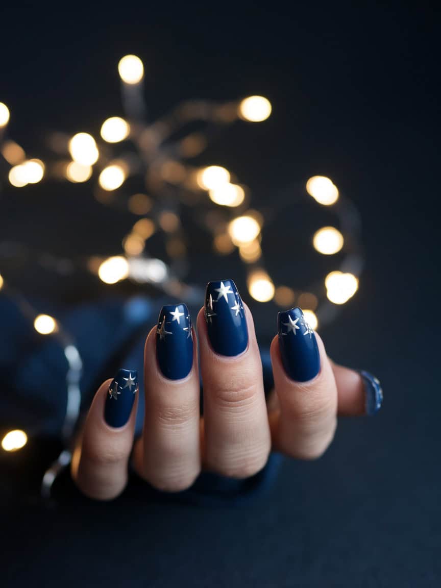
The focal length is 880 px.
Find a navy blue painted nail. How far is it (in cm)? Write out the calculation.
Position in the image: (174, 341)
Edge pixels: (173, 304), (175, 379)
Size in pixels = sqrt((175 - 173)^2 + (379 - 304)^2) = 75 px
Actual size: about 1.8 cm
Distance from the camera = focal length * actual size / size in pixels = 880 * 1.8 / 75 = 21.1 cm
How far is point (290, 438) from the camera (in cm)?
23.8
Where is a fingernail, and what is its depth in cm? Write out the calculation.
Position in the image: (225, 318)
Edge pixels: (219, 282), (231, 356)
Size in pixels = sqrt((231 - 219)^2 + (356 - 282)^2) = 75 px
Actual size: about 1.8 cm
Distance from the camera = focal length * actual size / size in pixels = 880 * 1.8 / 75 = 21.1 cm
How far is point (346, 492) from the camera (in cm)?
26.4
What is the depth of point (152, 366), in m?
0.215
